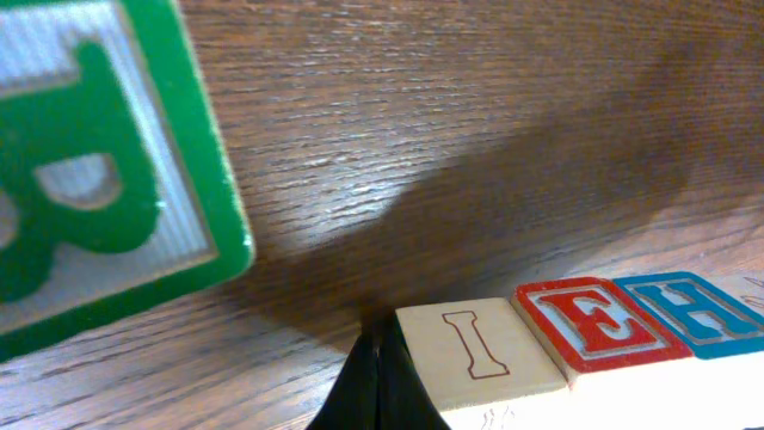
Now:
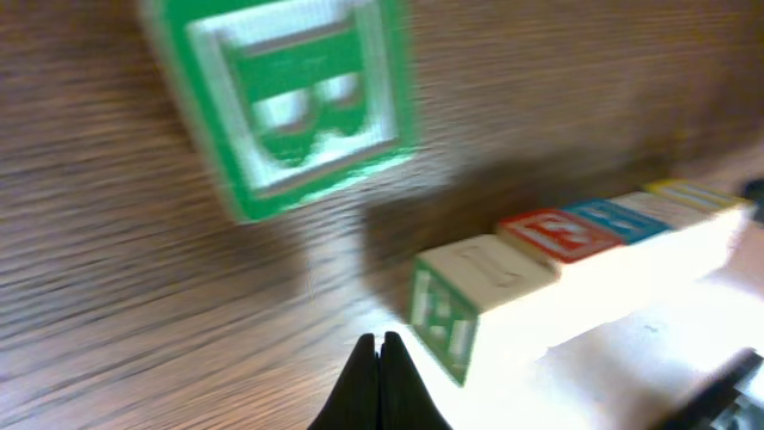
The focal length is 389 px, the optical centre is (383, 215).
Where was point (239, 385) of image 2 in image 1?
out of view
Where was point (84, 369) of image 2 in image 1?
out of view
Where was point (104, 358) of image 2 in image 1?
out of view
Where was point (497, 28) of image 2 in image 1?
[447, 69]
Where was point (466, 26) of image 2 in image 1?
[403, 66]
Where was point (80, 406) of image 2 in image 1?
out of view
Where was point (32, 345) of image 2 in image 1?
out of view
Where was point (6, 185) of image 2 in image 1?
out of view
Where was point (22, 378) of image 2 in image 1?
out of view
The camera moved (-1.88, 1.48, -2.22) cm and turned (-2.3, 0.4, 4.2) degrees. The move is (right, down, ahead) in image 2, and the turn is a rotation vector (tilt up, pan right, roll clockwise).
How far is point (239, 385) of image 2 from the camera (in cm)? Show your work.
Same point in image 1: out of view, so can't triangulate
Depth ≈ 10.4 cm
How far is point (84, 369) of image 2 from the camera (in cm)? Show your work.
Same point in image 1: out of view, so can't triangulate
Depth ≈ 8.1 cm
